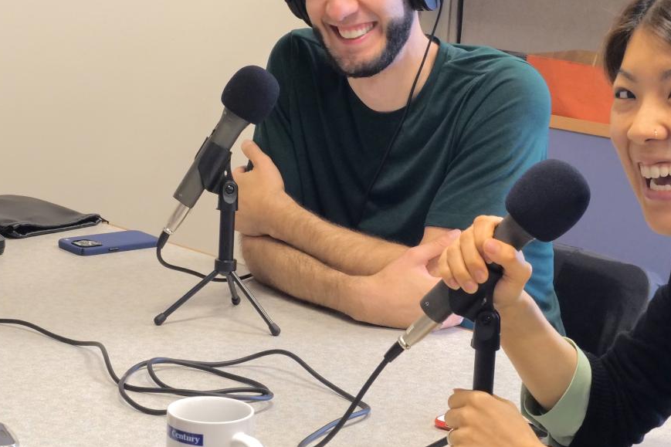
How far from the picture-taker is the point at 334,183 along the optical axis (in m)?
2.12

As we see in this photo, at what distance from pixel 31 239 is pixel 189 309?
17.1 inches

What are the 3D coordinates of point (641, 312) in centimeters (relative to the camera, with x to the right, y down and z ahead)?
(43, 13, 192)

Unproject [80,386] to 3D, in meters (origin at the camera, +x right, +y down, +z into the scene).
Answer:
(-0.29, 0.19, 1.50)

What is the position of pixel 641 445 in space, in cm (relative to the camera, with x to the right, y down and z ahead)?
(33, 24, 146)

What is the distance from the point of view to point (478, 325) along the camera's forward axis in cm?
130

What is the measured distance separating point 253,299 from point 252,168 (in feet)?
0.95

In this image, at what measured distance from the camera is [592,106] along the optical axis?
2912mm

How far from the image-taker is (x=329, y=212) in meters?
2.12

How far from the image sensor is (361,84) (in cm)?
211

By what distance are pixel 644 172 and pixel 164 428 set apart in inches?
22.1

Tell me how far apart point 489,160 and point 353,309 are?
0.30 m

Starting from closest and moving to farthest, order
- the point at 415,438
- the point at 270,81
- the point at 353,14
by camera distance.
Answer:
the point at 415,438 → the point at 270,81 → the point at 353,14

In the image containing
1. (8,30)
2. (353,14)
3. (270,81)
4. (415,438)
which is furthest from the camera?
(8,30)

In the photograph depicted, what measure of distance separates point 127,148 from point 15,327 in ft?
4.66

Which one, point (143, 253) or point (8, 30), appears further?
point (8, 30)

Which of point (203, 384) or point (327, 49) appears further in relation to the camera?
point (327, 49)

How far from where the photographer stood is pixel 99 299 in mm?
1838

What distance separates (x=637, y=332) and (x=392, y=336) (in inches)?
14.8

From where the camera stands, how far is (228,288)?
1.90 m

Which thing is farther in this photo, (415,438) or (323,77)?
(323,77)

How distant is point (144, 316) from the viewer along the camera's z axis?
69.9 inches

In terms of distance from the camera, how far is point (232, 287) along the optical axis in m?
1.88
